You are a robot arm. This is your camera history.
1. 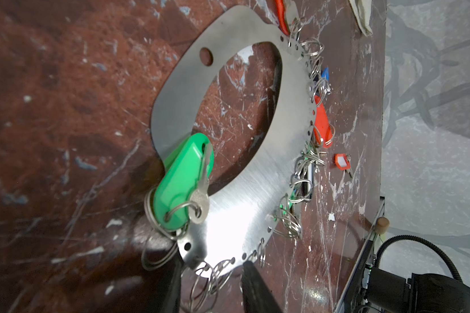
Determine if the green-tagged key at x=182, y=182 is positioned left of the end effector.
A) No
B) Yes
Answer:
B) Yes
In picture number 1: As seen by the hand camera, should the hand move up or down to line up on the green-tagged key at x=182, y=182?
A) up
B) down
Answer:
A) up
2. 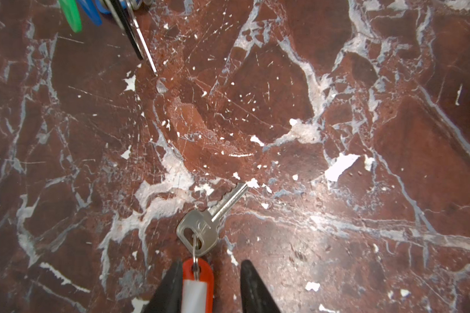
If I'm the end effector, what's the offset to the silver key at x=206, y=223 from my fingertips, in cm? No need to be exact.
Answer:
Left: 0 cm / up: 0 cm / forward: 3 cm.
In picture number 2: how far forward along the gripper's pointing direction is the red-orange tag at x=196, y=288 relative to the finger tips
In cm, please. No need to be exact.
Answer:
1 cm.
